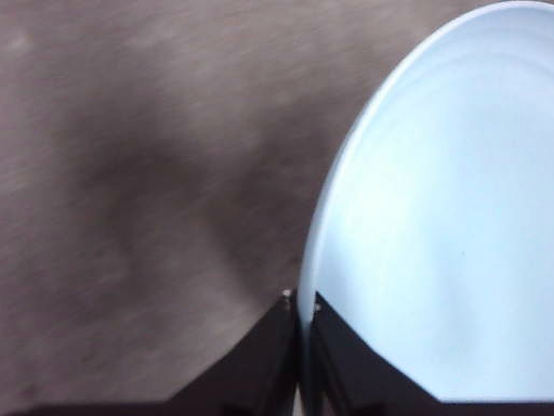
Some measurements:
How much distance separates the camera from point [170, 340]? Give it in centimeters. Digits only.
26.8
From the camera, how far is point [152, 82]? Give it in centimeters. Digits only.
31.7
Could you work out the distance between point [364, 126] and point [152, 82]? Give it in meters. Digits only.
0.217
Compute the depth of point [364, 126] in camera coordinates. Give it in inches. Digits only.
5.3
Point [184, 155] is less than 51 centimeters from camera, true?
Yes
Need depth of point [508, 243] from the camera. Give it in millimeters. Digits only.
188
